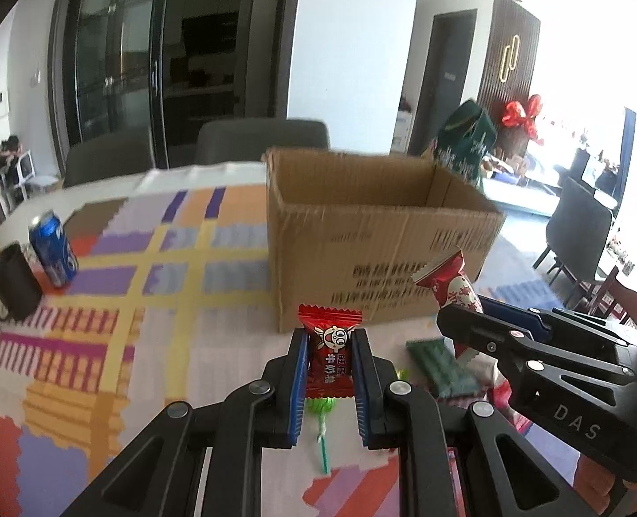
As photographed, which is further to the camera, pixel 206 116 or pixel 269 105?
pixel 206 116

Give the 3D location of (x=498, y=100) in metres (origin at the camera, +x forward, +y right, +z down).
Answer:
(1.845, 1.685, -1.524)

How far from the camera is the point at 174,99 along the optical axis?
2.54 m

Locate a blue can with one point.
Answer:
(53, 250)

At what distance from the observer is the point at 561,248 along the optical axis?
1.02m

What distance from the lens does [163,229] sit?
1.360 feet

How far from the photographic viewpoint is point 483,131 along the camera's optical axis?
1.293 ft

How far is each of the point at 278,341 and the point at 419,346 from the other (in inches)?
5.92

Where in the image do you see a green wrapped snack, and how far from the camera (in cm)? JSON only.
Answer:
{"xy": [443, 365], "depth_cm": 23.7}

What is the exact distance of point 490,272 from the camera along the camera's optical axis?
397 mm

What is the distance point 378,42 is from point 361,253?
1389mm

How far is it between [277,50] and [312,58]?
184 millimetres

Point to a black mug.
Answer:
(15,283)

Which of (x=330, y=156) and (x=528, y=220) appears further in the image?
(x=528, y=220)

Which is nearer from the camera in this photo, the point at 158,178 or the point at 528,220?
the point at 158,178

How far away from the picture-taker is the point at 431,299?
28.7cm

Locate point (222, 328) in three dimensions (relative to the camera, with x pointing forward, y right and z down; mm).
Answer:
(279, -105, 75)

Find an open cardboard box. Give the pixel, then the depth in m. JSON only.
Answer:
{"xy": [377, 236], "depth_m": 0.214}

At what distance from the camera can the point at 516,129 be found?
191.6cm

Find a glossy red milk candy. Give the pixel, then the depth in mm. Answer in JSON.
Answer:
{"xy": [330, 352], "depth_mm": 110}

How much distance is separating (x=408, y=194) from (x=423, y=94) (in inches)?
137.07

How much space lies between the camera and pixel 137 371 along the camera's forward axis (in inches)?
8.66

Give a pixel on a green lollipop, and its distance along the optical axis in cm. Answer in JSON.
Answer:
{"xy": [321, 414], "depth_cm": 21.1}
